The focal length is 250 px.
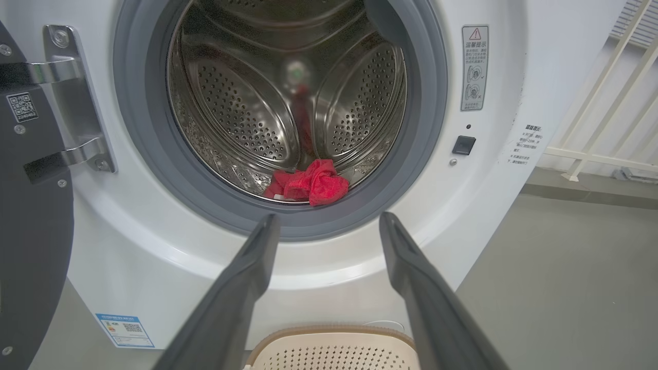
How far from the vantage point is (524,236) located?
1.037 meters

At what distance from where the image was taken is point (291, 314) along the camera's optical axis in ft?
1.402

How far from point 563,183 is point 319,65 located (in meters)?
1.630

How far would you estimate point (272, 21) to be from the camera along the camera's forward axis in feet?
1.676

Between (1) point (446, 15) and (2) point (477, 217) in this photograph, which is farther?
(2) point (477, 217)

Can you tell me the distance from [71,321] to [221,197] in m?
0.503

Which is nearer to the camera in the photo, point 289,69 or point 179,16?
point 179,16

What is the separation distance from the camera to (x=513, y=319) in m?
0.681

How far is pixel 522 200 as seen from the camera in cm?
129.8

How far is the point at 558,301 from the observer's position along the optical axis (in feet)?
2.488

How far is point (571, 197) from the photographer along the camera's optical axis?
1.389m

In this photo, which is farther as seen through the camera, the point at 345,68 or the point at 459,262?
the point at 345,68

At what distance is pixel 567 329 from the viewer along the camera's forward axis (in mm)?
676

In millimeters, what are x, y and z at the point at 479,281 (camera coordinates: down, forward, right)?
(263, 786, 470)

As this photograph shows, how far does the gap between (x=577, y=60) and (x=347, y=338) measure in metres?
0.499

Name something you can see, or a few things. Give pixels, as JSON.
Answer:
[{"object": "washing machine door", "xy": [31, 231]}]

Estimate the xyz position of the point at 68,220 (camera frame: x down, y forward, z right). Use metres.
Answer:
(0.021, 0.238, -0.266)

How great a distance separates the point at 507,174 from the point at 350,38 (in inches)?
17.08
